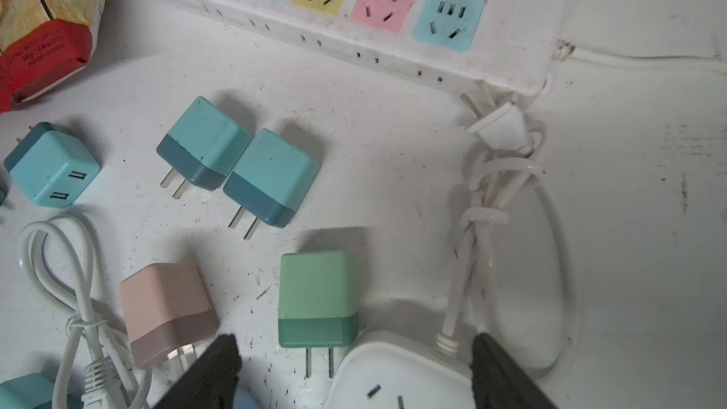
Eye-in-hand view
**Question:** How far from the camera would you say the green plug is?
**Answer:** The estimated depth of the green plug from the camera is 177 millimeters.

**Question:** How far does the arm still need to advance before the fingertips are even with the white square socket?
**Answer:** The gripper's remaining advance to be level with the white square socket is 29 millimeters.

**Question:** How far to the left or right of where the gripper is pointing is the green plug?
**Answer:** The lateral offset of the green plug from the gripper fingertips is 18 millimeters to the left.

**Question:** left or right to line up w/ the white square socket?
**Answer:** To grasp the white square socket, the jaws have to slide right.

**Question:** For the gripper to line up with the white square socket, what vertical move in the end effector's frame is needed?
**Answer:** Aligning the fingers with the white square socket, as seen in the wrist camera, takes a vertical move of 81 millimeters down.

